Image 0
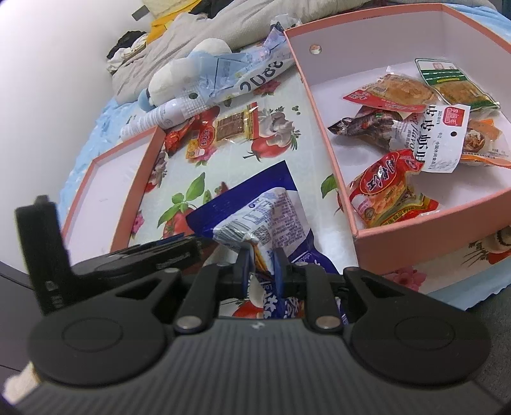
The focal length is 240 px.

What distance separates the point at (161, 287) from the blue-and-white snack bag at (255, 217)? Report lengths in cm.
Roughly 8.0 cm in a straight line.
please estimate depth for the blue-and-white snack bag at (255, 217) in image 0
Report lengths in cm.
The blue-and-white snack bag at (255, 217) in image 0 sits about 14.3 cm away.
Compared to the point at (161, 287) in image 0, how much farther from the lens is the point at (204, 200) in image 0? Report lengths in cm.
Estimated 27.7 cm.
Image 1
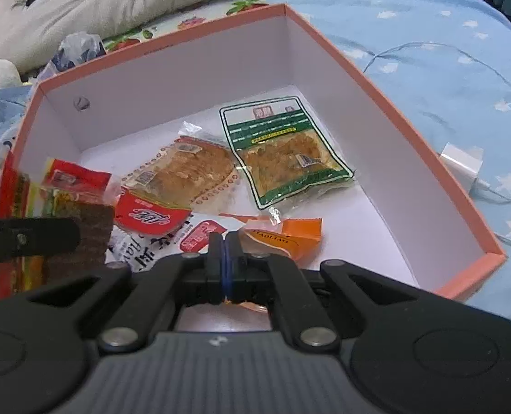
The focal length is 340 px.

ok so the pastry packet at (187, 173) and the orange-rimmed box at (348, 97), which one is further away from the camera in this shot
The pastry packet is the farther one.
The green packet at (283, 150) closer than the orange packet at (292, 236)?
no
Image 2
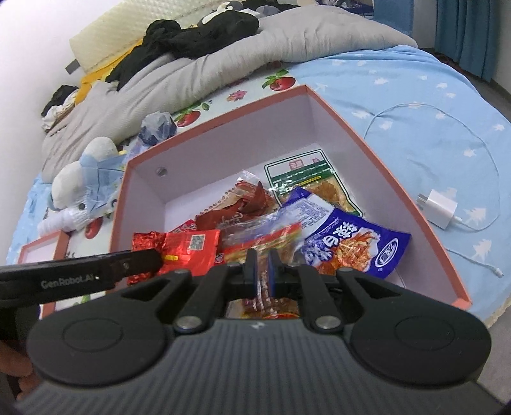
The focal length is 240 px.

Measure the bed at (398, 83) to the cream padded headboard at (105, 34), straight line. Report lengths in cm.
My estimate is 201.5 cm.
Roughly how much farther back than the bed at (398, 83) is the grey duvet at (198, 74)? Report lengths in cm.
by 14.8 cm
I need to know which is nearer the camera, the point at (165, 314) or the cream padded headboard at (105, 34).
That would be the point at (165, 314).
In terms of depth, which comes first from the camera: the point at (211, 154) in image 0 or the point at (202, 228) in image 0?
That would be the point at (202, 228) in image 0.
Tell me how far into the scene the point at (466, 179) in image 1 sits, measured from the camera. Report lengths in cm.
Approximately 27.8 cm.
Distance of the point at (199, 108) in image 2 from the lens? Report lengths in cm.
Its depth is about 60.1 cm.
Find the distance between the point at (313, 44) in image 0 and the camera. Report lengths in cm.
The camera is 32.0 cm from the point at (313, 44) in image 0.
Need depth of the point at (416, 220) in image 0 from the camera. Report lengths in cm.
Approximately 10.3 cm.
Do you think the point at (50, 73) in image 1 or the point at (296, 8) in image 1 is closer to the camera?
It's the point at (50, 73) in image 1.
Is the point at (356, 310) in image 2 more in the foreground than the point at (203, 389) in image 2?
no
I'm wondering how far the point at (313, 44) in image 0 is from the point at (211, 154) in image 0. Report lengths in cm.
Roughly 25.8 cm.
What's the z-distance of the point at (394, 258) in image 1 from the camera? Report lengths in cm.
27.2 cm or so.
